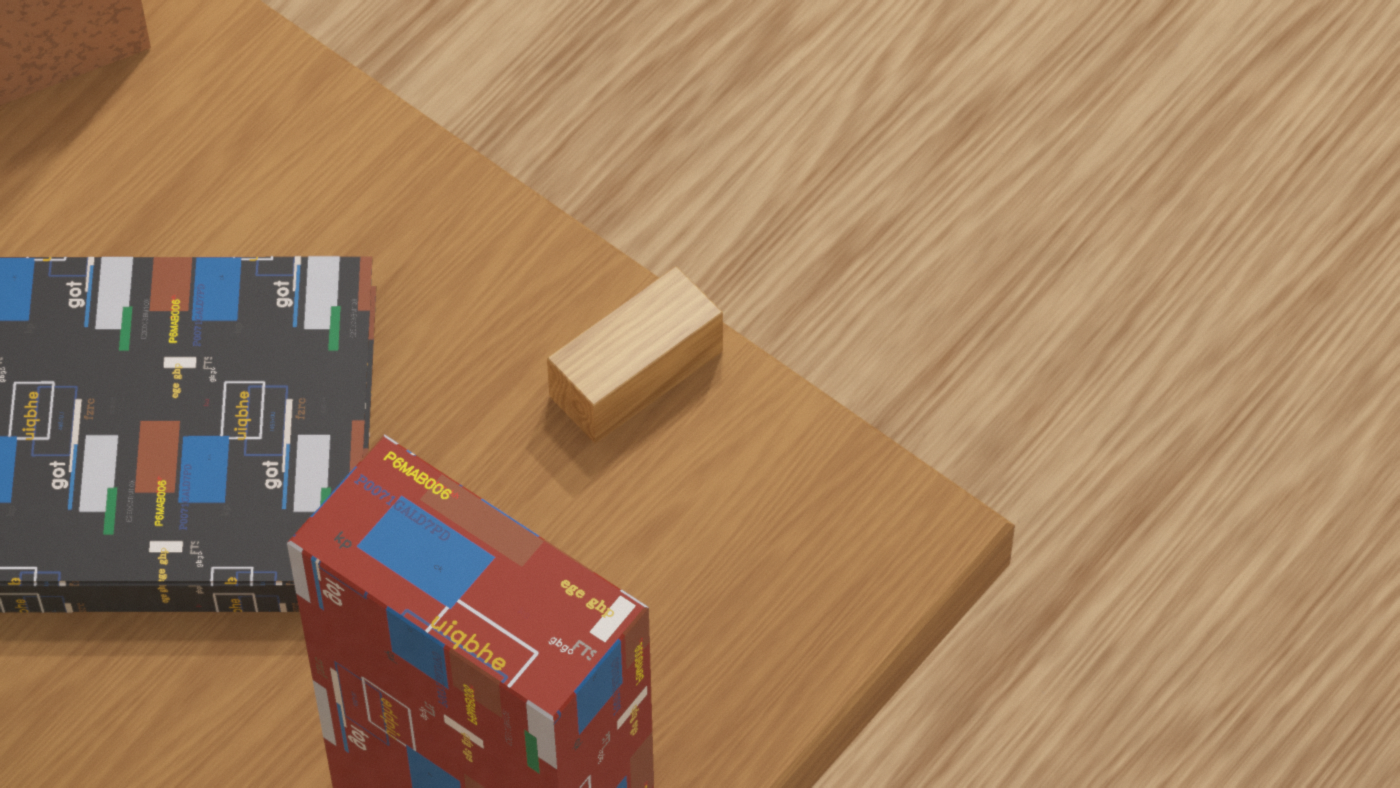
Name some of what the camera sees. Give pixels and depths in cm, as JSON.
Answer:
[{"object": "block", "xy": [635, 354], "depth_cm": 128.9}]

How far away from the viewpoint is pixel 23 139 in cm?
136.1

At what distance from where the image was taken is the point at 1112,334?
7.397 feet

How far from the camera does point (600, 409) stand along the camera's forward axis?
50.59 inches

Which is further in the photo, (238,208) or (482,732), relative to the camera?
(238,208)

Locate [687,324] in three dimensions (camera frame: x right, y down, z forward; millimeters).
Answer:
(-4, -22, 1295)

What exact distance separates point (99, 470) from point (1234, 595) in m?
1.016

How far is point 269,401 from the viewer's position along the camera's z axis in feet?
4.224

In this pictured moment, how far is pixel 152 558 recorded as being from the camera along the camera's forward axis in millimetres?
1259

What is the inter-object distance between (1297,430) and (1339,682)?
15.3 cm

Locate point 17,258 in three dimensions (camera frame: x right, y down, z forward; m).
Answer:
(-0.219, -0.043, 1.315)

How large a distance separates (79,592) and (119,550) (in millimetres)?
18

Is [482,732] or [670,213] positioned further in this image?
[670,213]

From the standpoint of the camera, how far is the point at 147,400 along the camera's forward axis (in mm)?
1288

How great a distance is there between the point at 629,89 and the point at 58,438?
3.566 ft

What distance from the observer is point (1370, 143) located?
2.319 m

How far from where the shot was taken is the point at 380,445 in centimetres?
110.0

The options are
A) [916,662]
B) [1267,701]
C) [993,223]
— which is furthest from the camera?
[993,223]
